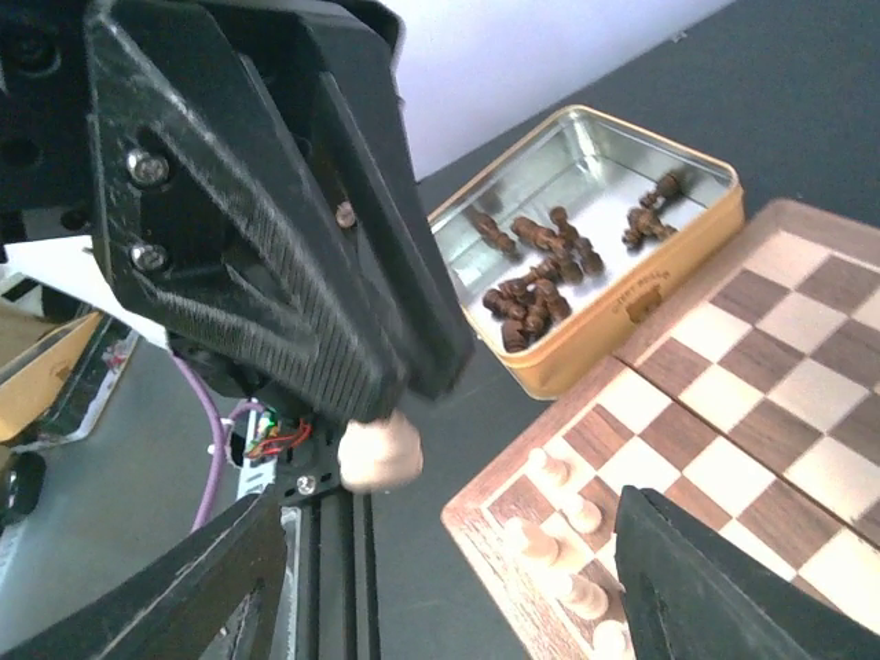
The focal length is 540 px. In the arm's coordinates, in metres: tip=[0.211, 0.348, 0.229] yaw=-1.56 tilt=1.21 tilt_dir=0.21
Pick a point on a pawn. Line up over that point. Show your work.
Pawn: at (575, 591)
Where the gripper would land: below the picture
Offset right in the picture ≈ -0.028 m
Offset up in the picture ≈ 0.032 m
Picture right, in the arm's axes = (cos(yaw), sin(yaw)) = (cos(-1.56), sin(-1.56)) = (0.011, -1.000)
Picture up, in the arm's axes = (-sin(yaw), cos(yaw)) = (1.000, 0.011)
Move = offset right × picture right + offset up × picture up = -0.028 × (0.011, -1.000) + 0.032 × (1.000, 0.011) = (0.032, 0.028) m
Goal = tip + move = (0.211, 0.348) + (0.032, 0.028) = (0.243, 0.376) m
Length of the move = √(0.032² + 0.028²) = 0.043 m
Lined up already (within 0.02 m)? 0.043 ≥ 0.02, so no
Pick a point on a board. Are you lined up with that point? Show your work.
Board: at (734, 409)
Where the gripper would land: below the picture
Offset right in the picture ≈ 0.065 m
Offset up in the picture ≈ 0.111 m
Picture right, in the arm's axes = (cos(yaw), sin(yaw)) = (cos(-1.56), sin(-1.56)) = (0.011, -1.000)
Picture up, in the arm's axes = (-sin(yaw), cos(yaw)) = (1.000, 0.011)
Move = offset right × picture right + offset up × picture up = 0.065 × (0.011, -1.000) + 0.111 × (1.000, 0.011) = (0.112, -0.064) m
Goal = tip + move = (0.211, 0.348) + (0.112, -0.064) = (0.323, 0.284) m
Length of the move = √(0.112² + (-0.064)²) = 0.129 m
Lined up (within 0.02 m)? 0.129 ≥ 0.02, so no
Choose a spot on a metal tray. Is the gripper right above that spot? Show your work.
Metal tray: at (585, 164)
Where the gripper would land: below the picture
Offset right in the picture ≈ 0.030 m
Offset up in the picture ≈ 0.382 m
Picture right, in the arm's axes = (cos(yaw), sin(yaw)) = (cos(-1.56), sin(-1.56)) = (0.011, -1.000)
Picture up, in the arm's axes = (-sin(yaw), cos(yaw)) = (1.000, 0.011)
Move = offset right × picture right + offset up × picture up = 0.030 × (0.011, -1.000) + 0.382 × (1.000, 0.011) = (0.382, -0.026) m
Goal = tip + move = (0.211, 0.348) + (0.382, -0.026) = (0.593, 0.322) m
Length of the move = √(0.382² + (-0.026)²) = 0.383 m
Lined up (within 0.02 m)? 0.383 ≥ 0.02, so no
